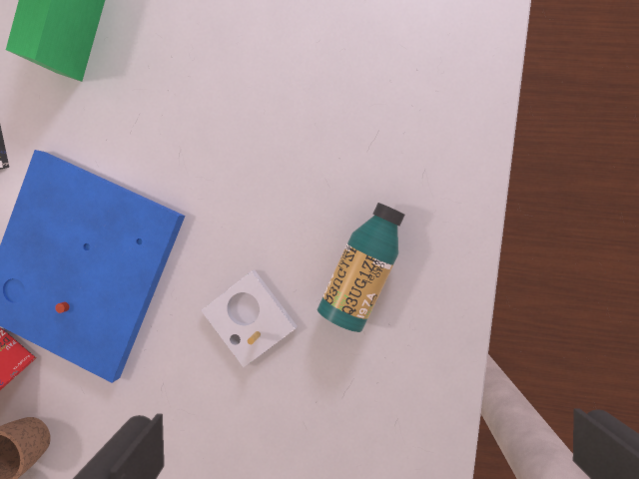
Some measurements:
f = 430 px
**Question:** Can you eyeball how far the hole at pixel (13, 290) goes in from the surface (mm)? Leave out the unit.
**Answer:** 3

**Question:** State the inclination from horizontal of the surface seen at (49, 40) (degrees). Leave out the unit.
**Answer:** 90

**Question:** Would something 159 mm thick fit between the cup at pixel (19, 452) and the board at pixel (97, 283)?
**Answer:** No

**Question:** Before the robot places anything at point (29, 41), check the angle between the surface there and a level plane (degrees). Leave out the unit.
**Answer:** 0

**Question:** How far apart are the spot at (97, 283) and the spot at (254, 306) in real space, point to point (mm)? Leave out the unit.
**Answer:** 181

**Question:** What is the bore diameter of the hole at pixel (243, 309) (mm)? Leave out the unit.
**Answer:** 37

